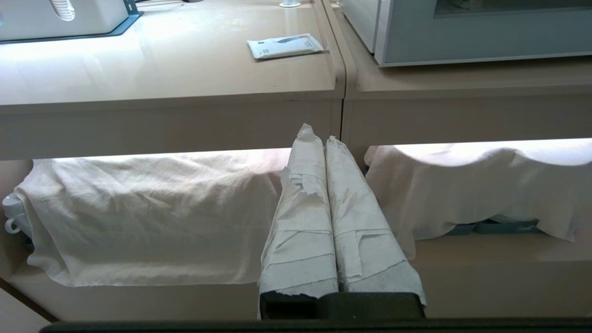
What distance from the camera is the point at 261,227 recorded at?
72.4 centimetres

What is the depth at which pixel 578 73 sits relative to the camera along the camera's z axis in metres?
0.439

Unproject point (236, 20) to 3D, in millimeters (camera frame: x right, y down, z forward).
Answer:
(-144, -336, 691)

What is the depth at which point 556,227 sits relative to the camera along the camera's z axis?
2.399 ft

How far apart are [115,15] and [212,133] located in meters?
0.453

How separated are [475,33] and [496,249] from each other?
60.7cm

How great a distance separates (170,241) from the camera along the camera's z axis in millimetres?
756

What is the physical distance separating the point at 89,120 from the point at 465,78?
1.833 ft

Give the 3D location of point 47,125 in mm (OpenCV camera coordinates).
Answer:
(-377, -61, 446)

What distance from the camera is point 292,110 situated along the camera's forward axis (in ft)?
1.440

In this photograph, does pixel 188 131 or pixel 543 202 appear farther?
pixel 543 202

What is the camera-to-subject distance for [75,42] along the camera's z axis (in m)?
0.618

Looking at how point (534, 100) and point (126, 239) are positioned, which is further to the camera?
point (126, 239)

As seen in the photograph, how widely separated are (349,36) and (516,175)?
50.0 centimetres

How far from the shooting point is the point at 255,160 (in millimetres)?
732

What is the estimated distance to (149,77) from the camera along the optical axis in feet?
1.544

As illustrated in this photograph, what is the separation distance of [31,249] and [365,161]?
92.6 centimetres

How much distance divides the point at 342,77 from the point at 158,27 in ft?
1.640

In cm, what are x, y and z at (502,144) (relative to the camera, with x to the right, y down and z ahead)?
(47.4, -4.9, 69.0)

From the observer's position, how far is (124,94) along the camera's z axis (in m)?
0.429

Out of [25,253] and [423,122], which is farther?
[25,253]
